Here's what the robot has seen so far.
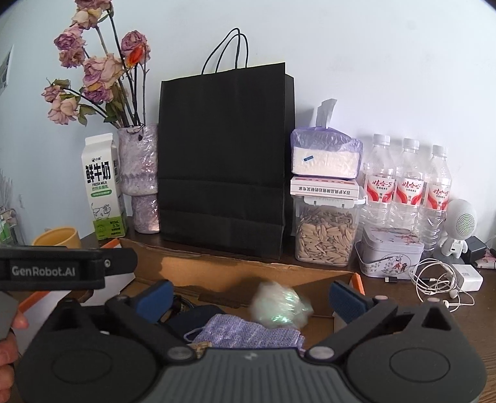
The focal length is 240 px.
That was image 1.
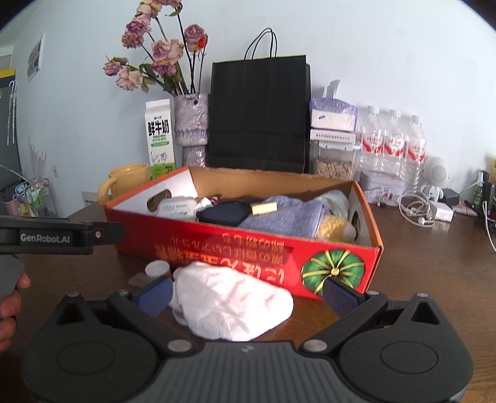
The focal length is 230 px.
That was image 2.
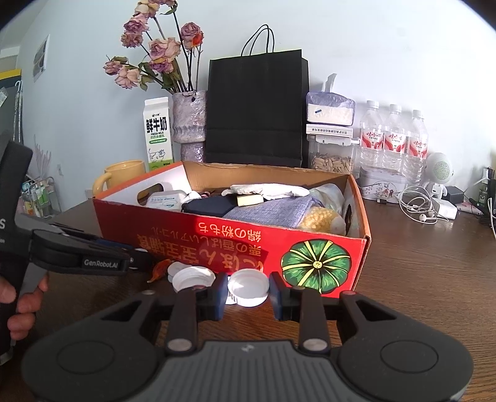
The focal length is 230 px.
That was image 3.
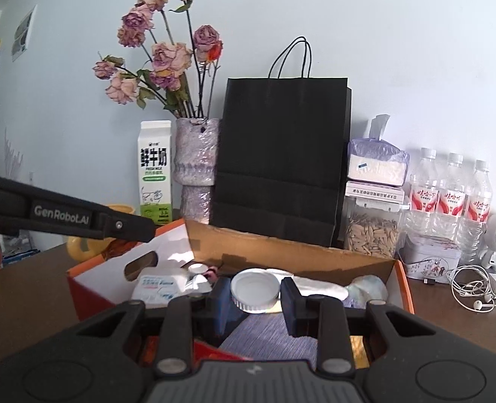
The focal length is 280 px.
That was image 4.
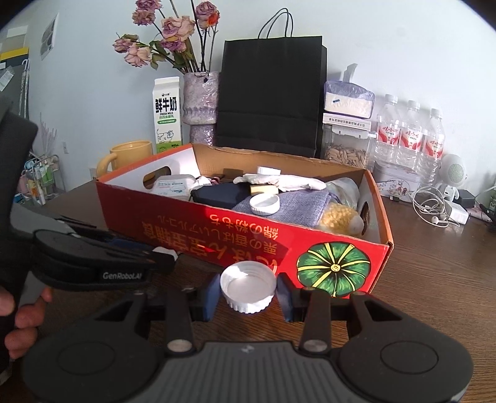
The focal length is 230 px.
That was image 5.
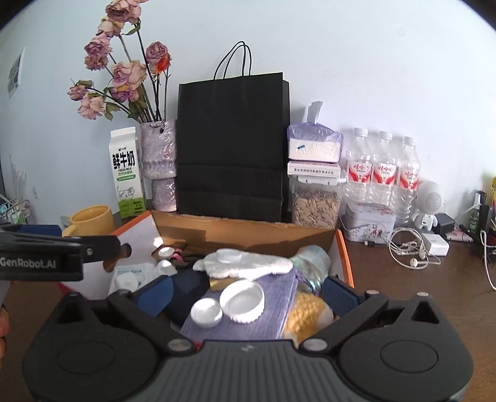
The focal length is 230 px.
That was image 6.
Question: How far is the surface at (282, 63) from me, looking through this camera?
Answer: 45.1 centimetres

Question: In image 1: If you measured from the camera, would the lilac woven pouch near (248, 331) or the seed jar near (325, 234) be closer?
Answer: The lilac woven pouch

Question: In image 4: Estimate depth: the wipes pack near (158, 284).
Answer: 29.1 centimetres

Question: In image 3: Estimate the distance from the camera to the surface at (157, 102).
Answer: 54.6 centimetres

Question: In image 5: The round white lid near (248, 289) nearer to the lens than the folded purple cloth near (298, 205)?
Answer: Yes

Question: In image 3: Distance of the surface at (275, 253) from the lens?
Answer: 19.3 centimetres

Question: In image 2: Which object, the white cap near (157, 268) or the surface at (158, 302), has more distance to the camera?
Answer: The white cap near (157, 268)

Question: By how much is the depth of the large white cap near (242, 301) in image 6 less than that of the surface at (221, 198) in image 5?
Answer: 5.0 centimetres

